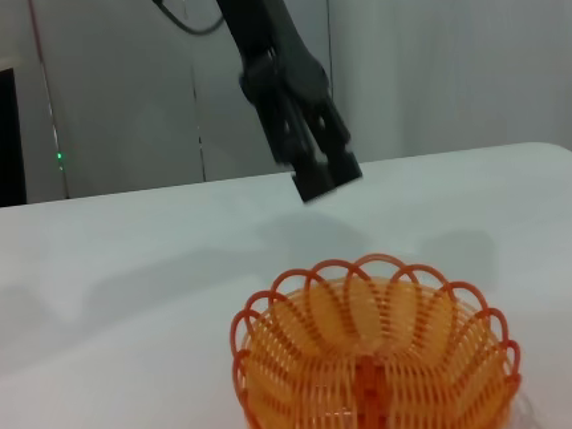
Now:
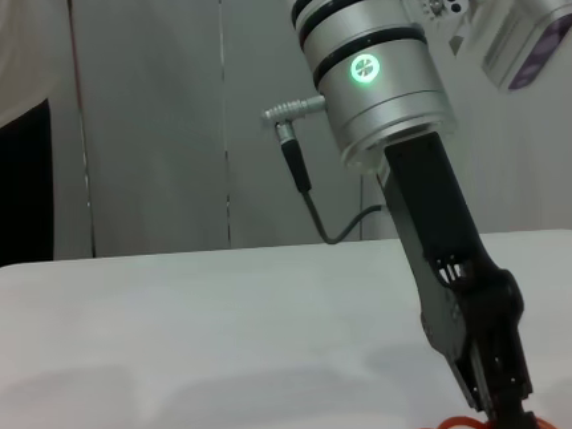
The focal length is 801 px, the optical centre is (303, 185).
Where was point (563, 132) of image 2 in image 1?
[528, 45]
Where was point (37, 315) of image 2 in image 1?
out of view
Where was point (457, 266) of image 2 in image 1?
moved
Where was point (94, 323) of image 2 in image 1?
[58, 260]
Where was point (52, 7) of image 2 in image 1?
out of view
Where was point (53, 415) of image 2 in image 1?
[18, 350]
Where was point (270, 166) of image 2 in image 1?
[240, 104]
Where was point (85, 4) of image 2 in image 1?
out of view
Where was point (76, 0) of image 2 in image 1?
out of view
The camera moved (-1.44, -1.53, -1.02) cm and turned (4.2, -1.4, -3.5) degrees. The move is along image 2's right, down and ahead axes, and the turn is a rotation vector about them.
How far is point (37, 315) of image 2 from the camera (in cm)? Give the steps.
In image 1: out of view, so can't triangulate
Depth by eye ≈ 63.3 cm
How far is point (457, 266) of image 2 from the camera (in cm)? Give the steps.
In image 1: it moved, so can't triangulate
Depth by eye ≈ 36.5 cm
